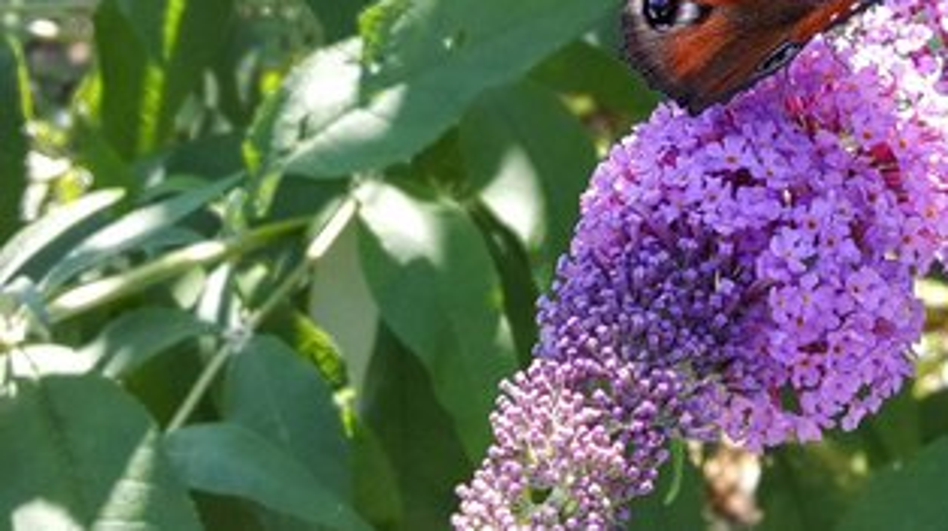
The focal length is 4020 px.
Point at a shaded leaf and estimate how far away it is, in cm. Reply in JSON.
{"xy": [439, 300], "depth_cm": 76.9}
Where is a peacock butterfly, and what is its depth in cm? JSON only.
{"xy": [717, 1], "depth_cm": 62.9}
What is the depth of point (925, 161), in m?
0.62
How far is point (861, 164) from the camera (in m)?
0.63
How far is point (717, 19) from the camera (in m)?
0.62
